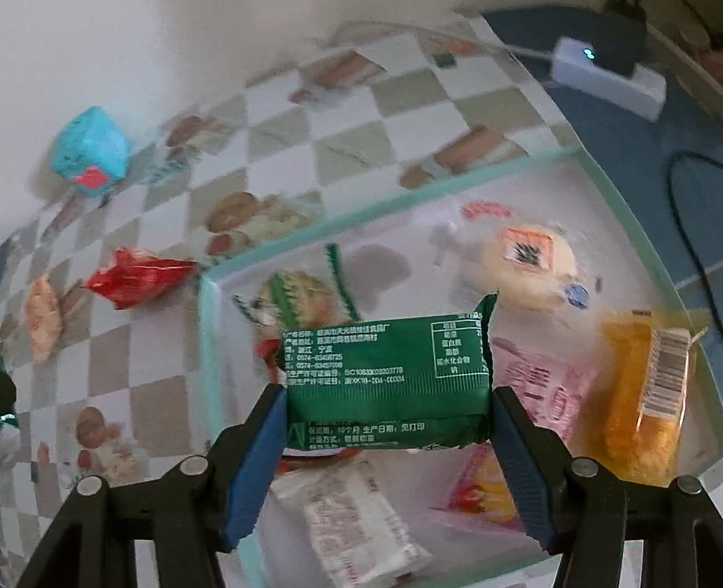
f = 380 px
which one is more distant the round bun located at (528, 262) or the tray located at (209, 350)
Farther: the tray
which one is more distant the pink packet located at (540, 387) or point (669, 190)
Farther: point (669, 190)
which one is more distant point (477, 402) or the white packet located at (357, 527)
Farther: the white packet located at (357, 527)
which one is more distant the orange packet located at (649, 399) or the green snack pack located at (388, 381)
Farther: the orange packet
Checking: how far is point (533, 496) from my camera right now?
Around 7.0 cm.
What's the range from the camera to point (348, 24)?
I'd estimate 36.8 cm.
